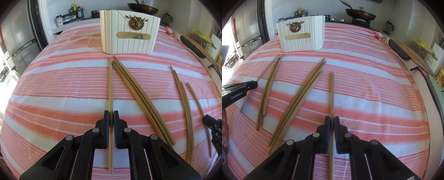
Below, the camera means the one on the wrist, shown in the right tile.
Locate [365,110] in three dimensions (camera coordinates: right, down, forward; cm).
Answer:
(5.8, 2.6, 13.7)

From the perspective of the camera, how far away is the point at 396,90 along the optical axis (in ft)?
0.55

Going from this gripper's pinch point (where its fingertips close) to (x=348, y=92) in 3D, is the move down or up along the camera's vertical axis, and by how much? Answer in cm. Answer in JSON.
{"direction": "up", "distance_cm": 4.2}

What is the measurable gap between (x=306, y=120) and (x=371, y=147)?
0.321ft

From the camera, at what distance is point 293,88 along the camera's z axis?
15.6 centimetres

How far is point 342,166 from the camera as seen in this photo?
0.09 metres

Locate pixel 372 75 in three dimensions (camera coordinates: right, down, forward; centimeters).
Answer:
(10.2, -5.0, 19.1)

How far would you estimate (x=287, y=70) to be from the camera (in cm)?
19.0

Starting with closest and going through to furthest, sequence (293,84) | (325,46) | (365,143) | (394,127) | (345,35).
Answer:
(365,143), (394,127), (293,84), (325,46), (345,35)

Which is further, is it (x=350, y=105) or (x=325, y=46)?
(x=325, y=46)

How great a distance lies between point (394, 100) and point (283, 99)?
0.23 m

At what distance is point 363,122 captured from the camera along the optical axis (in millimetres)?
126

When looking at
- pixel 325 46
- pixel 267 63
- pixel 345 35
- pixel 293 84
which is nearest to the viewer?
pixel 293 84

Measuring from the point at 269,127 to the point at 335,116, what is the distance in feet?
0.38

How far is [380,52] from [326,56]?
244mm

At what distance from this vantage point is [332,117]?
0.413ft

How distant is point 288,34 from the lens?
0.20 metres

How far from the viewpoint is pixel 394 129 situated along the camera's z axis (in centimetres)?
11.5

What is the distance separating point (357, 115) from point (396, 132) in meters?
0.09

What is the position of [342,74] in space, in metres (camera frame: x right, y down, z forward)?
(0.025, -0.047, 0.186)

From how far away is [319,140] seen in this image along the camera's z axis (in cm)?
7.1

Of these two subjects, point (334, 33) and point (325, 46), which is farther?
point (334, 33)

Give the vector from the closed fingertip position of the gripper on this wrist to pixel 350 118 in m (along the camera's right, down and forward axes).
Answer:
(0.030, -0.001, 0.000)

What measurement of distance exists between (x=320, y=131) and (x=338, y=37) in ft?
1.40

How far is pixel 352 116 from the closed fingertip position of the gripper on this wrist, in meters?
0.03

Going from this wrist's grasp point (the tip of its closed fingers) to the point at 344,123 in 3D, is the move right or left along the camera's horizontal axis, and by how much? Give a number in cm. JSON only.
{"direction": "right", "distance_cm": 1.9}
